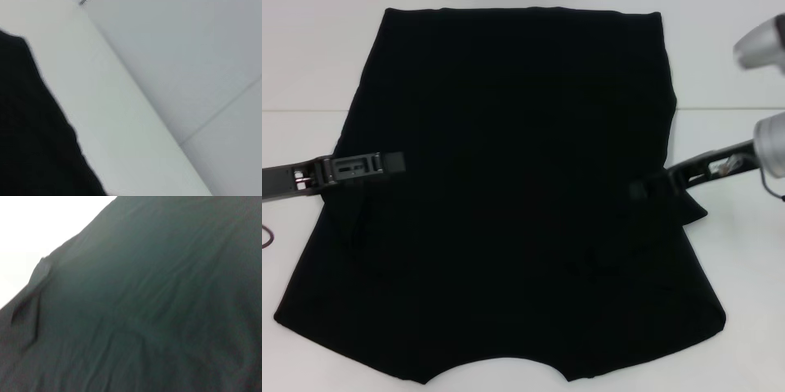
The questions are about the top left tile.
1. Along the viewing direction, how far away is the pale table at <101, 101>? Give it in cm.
Roughly 87.6 cm
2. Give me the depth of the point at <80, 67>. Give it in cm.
Roughly 91.8 cm
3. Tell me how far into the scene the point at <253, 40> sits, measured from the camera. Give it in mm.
Roughly 1009 mm
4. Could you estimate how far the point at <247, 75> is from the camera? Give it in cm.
Roughly 100.0 cm
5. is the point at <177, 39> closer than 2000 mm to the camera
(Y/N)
Y
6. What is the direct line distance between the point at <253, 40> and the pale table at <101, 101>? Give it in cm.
Roughly 30.0 cm
